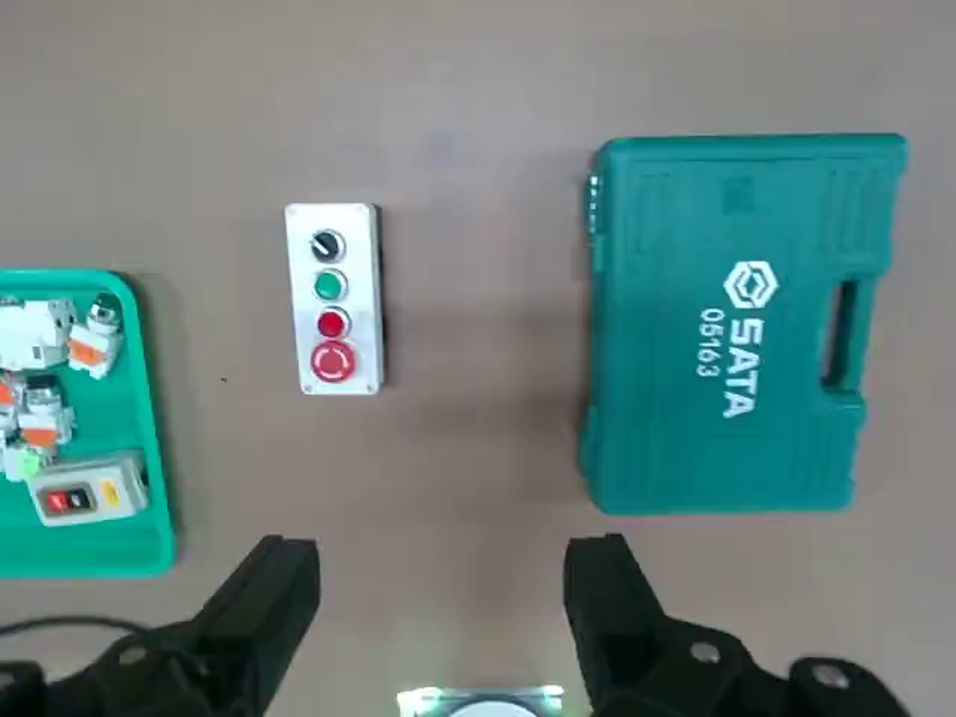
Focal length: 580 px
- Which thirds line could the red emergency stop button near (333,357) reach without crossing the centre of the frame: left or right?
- Left
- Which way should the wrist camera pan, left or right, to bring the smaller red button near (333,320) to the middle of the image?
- Left
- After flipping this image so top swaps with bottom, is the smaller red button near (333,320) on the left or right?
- Left
